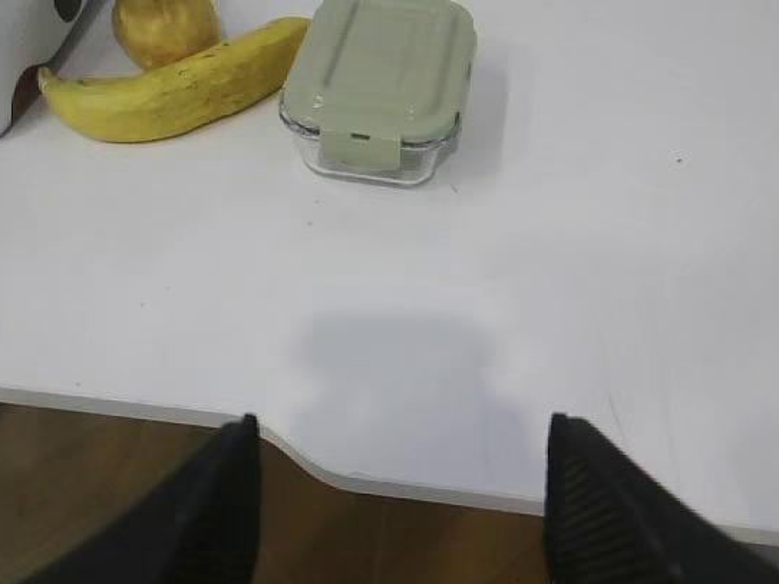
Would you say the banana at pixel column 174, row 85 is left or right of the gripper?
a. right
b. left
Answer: b. left
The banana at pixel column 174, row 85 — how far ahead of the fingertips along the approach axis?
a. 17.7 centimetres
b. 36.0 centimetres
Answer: b. 36.0 centimetres
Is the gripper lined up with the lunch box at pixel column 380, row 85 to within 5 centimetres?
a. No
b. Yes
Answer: b. Yes
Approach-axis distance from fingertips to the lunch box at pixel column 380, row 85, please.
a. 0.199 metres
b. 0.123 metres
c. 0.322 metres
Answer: c. 0.322 metres
